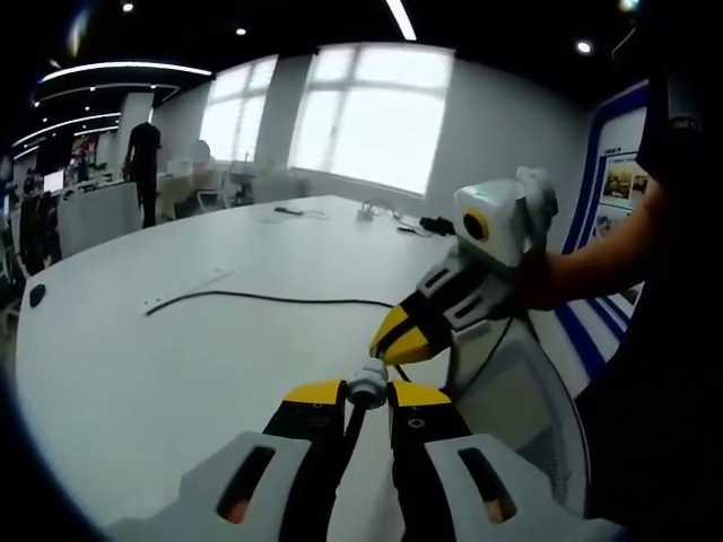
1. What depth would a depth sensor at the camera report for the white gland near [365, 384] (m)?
Approximately 0.10 m
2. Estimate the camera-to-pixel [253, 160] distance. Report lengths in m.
Approximately 3.12 m
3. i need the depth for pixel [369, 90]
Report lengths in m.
Approximately 2.18 m
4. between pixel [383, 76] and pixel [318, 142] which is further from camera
Pixel [318, 142]
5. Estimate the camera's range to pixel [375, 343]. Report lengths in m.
Approximately 0.20 m
